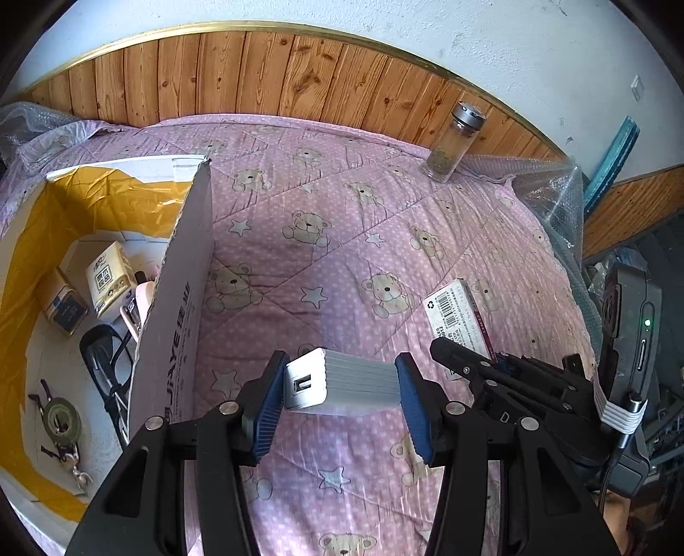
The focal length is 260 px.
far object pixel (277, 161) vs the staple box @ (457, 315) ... pixel (277, 161)
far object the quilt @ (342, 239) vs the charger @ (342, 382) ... the quilt
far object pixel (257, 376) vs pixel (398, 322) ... pixel (398, 322)
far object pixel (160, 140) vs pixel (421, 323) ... pixel (160, 140)
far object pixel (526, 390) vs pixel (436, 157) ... pixel (436, 157)
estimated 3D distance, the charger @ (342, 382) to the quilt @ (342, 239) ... 0.263 m
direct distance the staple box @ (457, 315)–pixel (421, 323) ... 0.129 m
